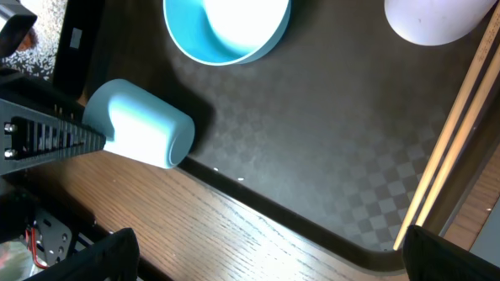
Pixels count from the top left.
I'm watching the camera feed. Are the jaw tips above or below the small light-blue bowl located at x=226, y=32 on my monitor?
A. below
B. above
A
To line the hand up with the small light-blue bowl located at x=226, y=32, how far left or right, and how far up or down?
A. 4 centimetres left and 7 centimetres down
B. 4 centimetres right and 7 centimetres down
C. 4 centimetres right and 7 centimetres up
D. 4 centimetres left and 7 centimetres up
D
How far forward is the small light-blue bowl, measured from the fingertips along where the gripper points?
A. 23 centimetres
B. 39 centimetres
A
